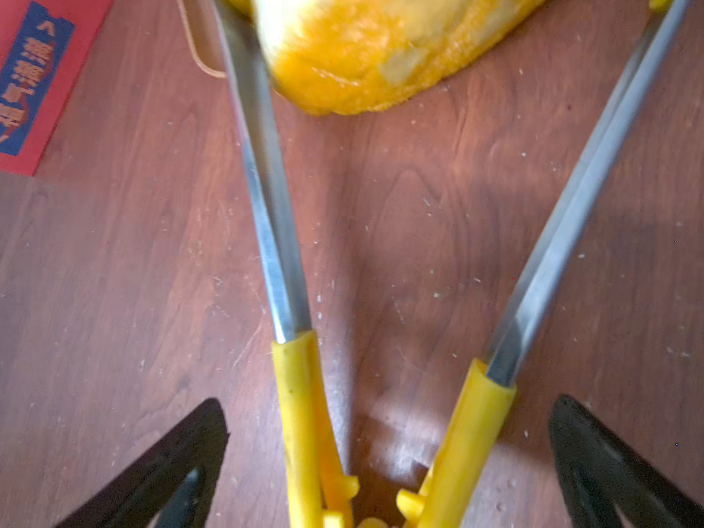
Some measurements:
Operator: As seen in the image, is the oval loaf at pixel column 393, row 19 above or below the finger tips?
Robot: Above
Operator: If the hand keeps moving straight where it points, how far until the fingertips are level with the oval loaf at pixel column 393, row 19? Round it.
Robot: Around 6 centimetres
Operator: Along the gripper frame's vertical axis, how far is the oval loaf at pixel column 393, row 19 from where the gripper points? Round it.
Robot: Up by 10 centimetres
